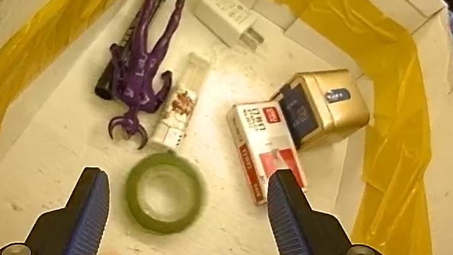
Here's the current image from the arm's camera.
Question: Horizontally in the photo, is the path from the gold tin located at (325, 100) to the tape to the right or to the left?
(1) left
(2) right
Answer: 1

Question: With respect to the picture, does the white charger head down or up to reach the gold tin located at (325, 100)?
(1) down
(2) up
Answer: 1

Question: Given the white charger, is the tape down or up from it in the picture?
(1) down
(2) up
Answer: 1

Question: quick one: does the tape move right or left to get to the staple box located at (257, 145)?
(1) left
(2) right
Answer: 2

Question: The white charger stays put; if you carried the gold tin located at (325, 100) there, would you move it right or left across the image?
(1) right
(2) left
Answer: 2

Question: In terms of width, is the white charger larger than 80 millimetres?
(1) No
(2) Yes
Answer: 1

